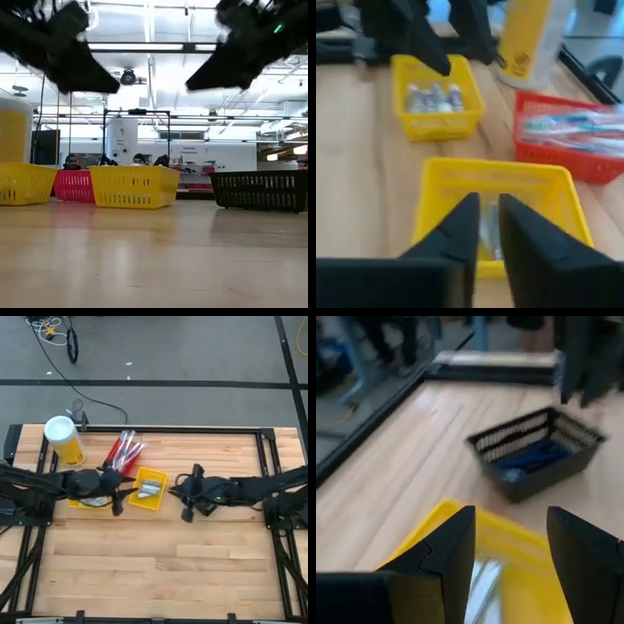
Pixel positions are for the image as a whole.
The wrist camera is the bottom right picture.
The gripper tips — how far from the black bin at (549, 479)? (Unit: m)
0.247

